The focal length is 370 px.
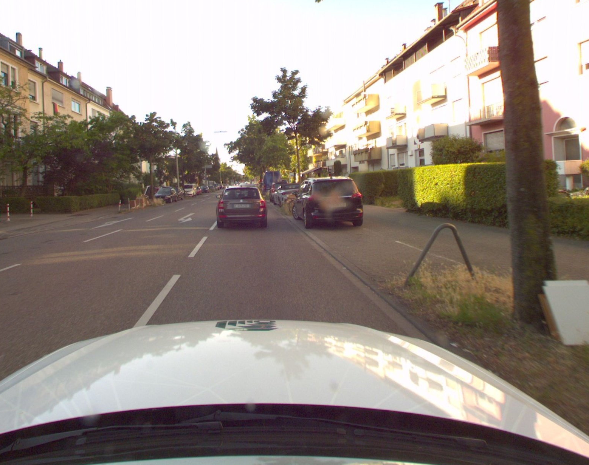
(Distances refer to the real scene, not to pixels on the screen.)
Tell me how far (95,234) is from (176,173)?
35543mm

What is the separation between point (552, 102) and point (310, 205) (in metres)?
14.0

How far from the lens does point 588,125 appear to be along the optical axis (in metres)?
16.6

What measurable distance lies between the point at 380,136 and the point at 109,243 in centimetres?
3448

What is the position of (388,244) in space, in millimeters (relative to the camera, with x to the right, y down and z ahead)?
(2032, 217, 8785)

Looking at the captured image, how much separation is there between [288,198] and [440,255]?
12415mm

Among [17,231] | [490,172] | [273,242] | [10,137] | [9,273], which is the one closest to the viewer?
[9,273]

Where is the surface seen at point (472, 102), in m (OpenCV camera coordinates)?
(10.82, -8.05, 23.72)

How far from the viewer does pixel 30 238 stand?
452 inches

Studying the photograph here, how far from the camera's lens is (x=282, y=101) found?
1705 cm

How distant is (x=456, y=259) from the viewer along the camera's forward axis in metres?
7.04

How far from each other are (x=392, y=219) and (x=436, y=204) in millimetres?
1458

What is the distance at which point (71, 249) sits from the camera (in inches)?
340

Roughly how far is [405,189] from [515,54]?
11.7 meters

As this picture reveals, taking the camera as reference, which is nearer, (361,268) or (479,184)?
(361,268)

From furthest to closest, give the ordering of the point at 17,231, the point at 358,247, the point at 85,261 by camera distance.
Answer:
the point at 17,231 → the point at 358,247 → the point at 85,261

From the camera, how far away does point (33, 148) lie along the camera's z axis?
21.7 meters

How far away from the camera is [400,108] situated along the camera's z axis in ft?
106

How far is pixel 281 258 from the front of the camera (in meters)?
7.55

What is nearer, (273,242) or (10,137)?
(273,242)

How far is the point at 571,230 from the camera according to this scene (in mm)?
9018

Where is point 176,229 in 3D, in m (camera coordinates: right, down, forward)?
(-4.01, -0.11, 11.99)

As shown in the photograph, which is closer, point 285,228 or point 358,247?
point 358,247
